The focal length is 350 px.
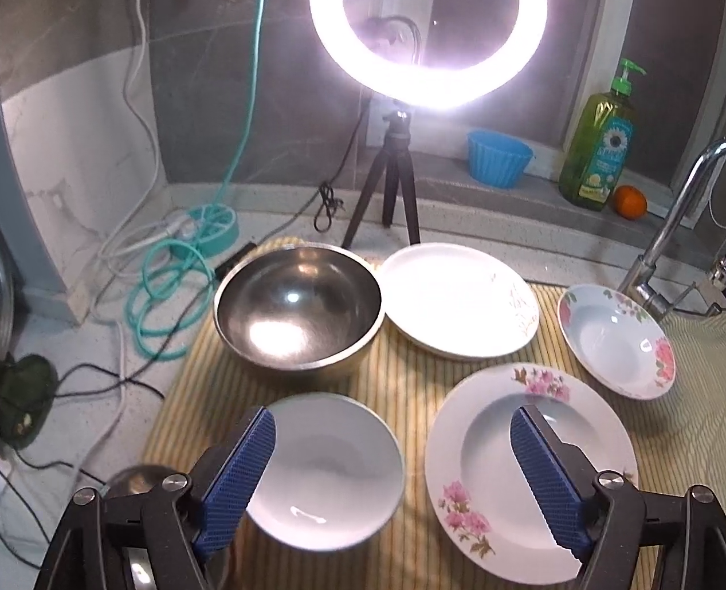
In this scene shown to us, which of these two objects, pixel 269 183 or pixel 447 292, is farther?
pixel 269 183

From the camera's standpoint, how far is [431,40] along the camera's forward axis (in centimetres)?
40.5

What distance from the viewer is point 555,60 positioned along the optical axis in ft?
1.495

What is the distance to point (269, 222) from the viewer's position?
561 millimetres

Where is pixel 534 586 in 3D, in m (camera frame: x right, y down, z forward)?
(0.127, 0.225, 0.176)

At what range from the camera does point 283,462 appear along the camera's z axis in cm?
23.1

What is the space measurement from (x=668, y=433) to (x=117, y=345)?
2.196ft

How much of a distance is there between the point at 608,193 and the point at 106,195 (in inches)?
32.08

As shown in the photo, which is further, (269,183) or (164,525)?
(269,183)

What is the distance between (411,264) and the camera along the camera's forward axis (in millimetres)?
413

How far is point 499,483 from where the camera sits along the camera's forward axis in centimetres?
23.9

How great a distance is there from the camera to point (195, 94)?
454 mm

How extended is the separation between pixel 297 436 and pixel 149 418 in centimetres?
18.5

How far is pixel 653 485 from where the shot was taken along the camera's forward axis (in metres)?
0.224

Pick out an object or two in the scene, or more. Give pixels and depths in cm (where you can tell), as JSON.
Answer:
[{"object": "striped cloth", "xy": [401, 581], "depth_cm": 18.9}, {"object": "ring light", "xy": [430, 26]}, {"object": "steel bowl", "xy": [298, 312], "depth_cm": 33.0}]

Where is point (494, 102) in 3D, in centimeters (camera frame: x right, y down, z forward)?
(22.7, -35.3, 53.5)

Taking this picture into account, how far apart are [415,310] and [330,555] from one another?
26.4cm

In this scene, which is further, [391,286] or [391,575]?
[391,286]
